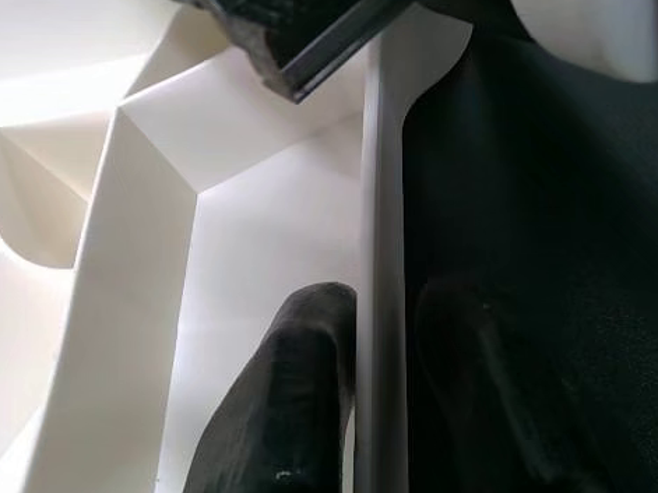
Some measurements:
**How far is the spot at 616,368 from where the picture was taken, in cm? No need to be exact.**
Roughly 10cm.

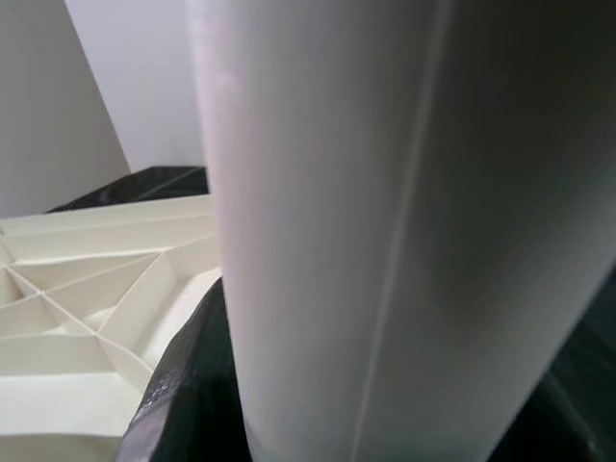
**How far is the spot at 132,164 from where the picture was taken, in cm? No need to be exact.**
Roughly 90cm.

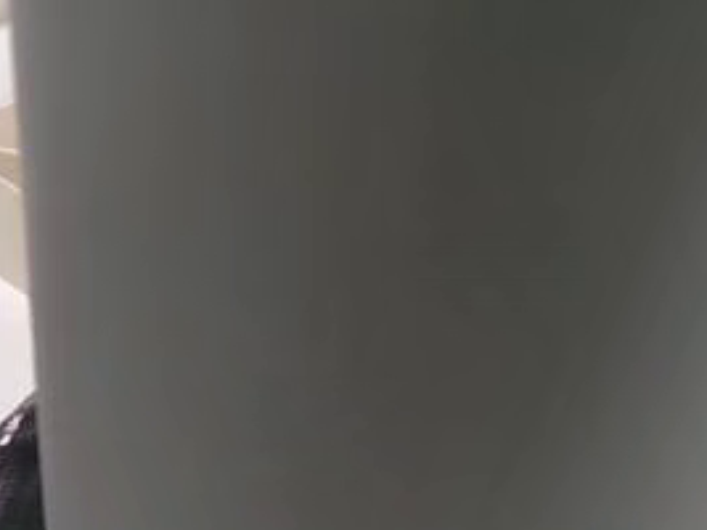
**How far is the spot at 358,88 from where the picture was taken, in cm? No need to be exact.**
Roughly 5cm.

